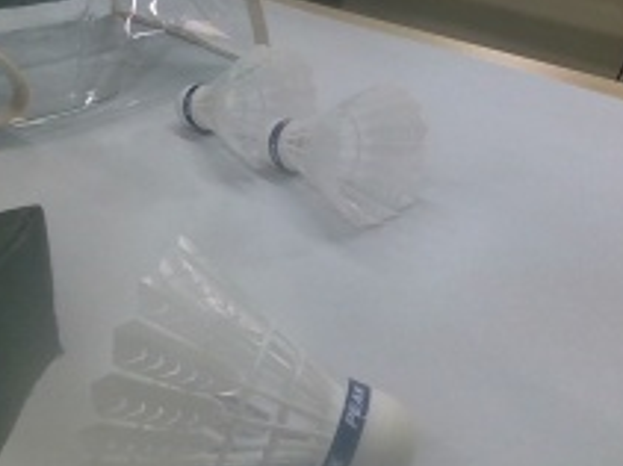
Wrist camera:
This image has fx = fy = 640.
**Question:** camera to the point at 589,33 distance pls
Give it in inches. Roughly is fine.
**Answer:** It's roughly 61 in from the lens.

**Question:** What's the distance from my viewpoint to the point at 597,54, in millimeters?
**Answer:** 1549 mm from the camera.

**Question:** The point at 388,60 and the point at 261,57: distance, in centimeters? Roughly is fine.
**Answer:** They're about 19 cm apart.

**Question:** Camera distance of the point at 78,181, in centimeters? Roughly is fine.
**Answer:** Its depth is about 31 cm.

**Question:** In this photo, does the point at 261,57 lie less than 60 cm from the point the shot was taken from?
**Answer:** yes

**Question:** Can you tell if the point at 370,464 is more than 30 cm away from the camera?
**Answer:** no

